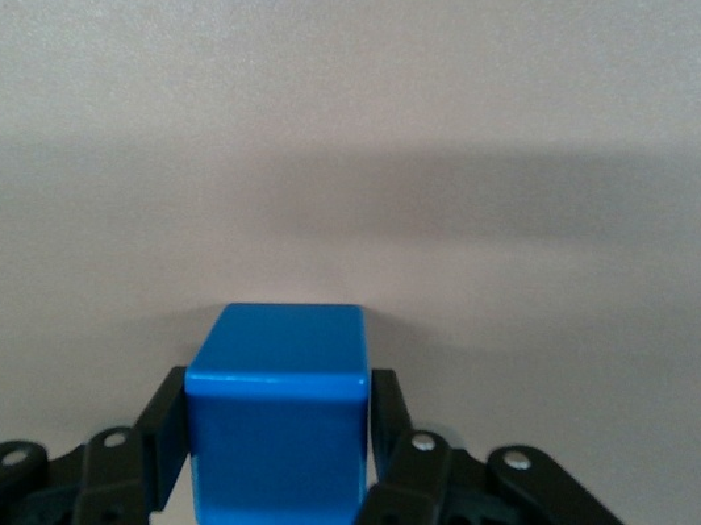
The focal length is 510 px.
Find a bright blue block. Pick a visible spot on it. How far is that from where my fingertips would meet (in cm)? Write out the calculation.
Where the fingertips would meet: pixel (286, 396), depth ≈ 16.4 cm
Bright blue block: pixel (278, 413), depth ≈ 13.6 cm
Ahead = object depth - fingertip depth = 13.6 - 16.4 = -2.8 cm
Right of the fingertips ≈ 0.0 cm
Down from the fingertips ≈ -0.5 cm
Total distance = √(ahead² + right² + down²) = √((-2.8)² + 0.0² + (-0.5)²) = 2.8 cm
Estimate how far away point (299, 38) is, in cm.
16.2
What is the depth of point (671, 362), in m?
0.181
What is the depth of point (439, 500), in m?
0.093
